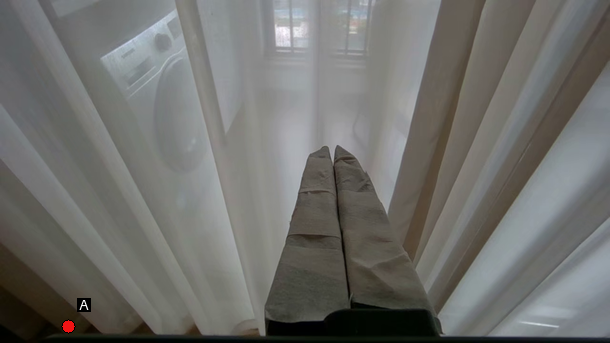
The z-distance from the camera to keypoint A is 103.8 cm.
